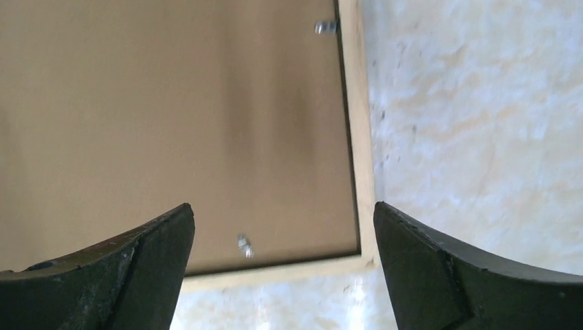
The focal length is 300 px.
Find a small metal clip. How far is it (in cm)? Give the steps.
Position in the image: (326, 27)
Edges: (314, 28), (336, 26)
Span in the image = sqrt((336 - 314)^2 + (28 - 26)^2) = 22 px
Actual span ≈ 1.6 cm
Distance from the camera = focal length * actual span / span in the image = 300 * 1.6 / 22 = 21.8 cm
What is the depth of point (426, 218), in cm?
27.1
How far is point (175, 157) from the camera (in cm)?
25.0
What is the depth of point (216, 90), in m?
0.233
